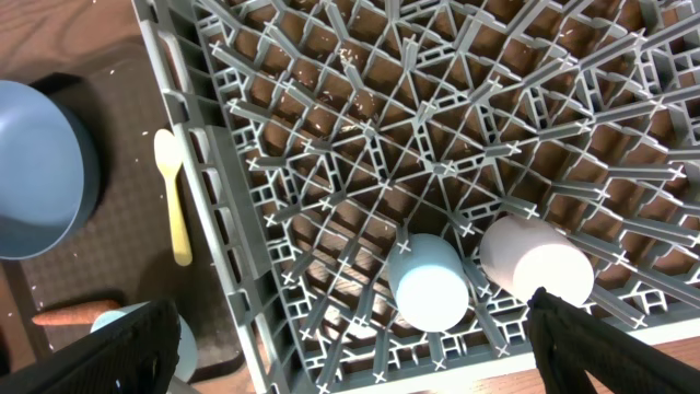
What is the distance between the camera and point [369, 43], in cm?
37.2
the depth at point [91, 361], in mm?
64
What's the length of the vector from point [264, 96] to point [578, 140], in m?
0.327
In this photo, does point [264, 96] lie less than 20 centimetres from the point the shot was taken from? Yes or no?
No
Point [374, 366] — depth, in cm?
32.4
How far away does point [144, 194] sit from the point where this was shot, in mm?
427
